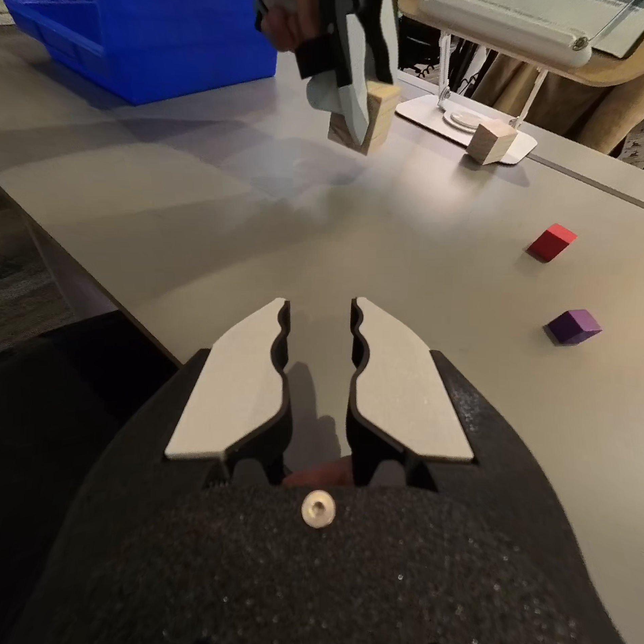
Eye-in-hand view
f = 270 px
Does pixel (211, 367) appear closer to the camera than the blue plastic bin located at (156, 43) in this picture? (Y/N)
Y
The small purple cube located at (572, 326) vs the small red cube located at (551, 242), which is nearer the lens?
small purple cube
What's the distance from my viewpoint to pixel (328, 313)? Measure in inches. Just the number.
8.1
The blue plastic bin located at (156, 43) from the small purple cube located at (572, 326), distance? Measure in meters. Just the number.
0.523
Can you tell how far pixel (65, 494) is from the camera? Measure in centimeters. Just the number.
21.3
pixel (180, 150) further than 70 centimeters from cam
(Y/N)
N
